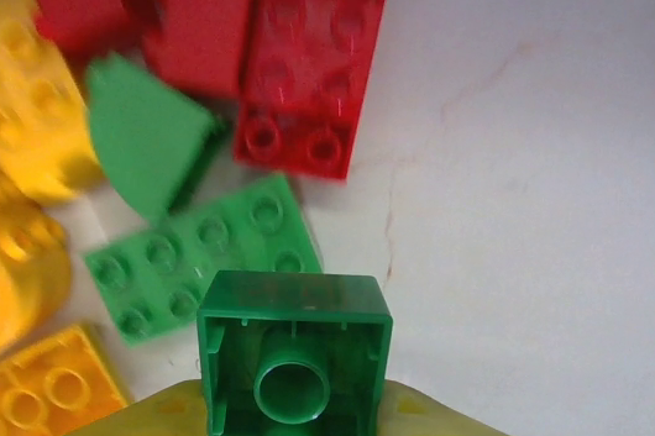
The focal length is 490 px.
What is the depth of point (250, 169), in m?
0.151
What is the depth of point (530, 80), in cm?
14.0
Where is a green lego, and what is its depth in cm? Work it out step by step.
Location: (294, 345)
Endpoints: (207, 402), (378, 402)
Size in the image = 378 - 207 = 171 px
Physical size ≈ 2.8 cm
Distance = focal length · physical size / size in the image = 490 · 2.8 / 171 = 8.0 cm
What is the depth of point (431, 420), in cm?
7.6
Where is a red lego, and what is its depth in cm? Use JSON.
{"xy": [97, 11], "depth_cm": 11.5}
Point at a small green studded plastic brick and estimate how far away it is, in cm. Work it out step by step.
Location: (155, 274)
Endpoints: (106, 301), (302, 220)
Size in the image = √((302 - 106)² + (301 - 220)²) = 212 px
Physical size ≈ 6.2 cm
Distance = focal length · physical size / size in the image = 490 · 6.2 / 212 = 14.3 cm
